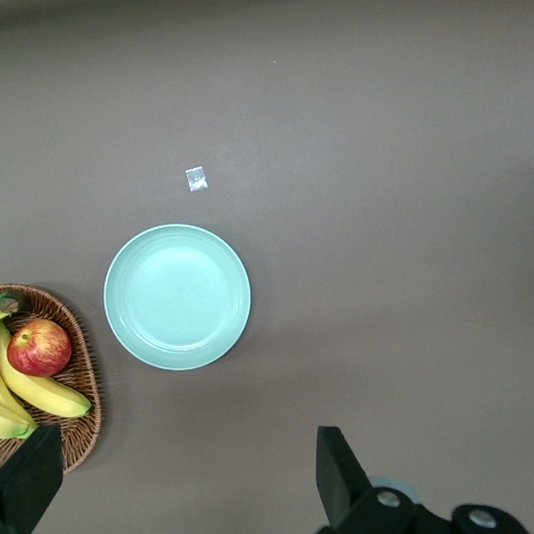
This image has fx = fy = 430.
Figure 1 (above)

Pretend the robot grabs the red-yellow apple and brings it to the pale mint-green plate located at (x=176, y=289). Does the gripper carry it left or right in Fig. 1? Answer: right
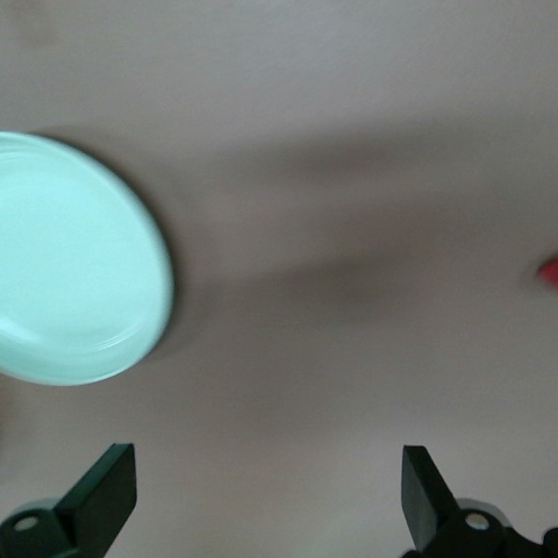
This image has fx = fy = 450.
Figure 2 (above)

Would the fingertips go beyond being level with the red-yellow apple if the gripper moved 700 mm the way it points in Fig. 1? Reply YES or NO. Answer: YES
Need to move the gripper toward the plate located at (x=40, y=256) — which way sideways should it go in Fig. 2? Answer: left
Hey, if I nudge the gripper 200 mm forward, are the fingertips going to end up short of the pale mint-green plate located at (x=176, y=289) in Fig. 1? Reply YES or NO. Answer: YES
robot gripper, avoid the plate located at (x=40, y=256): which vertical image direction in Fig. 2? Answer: down
